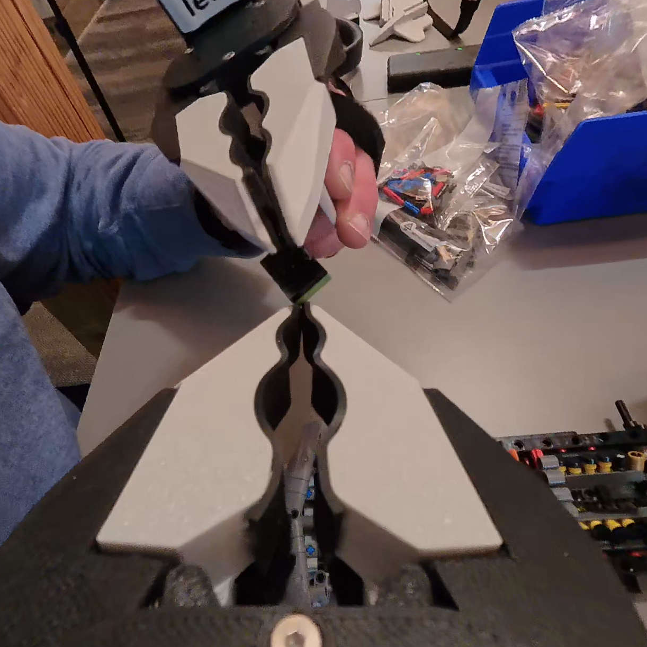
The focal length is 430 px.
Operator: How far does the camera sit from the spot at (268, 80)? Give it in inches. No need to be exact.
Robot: about 7 in
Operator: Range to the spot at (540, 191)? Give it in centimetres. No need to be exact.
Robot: about 36 cm
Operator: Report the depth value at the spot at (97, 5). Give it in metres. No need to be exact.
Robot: about 3.40 m
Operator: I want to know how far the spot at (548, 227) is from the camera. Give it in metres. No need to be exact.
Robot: about 0.40 m
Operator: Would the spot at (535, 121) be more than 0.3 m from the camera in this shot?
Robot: yep
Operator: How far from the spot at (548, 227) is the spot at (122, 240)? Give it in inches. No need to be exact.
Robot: about 15 in
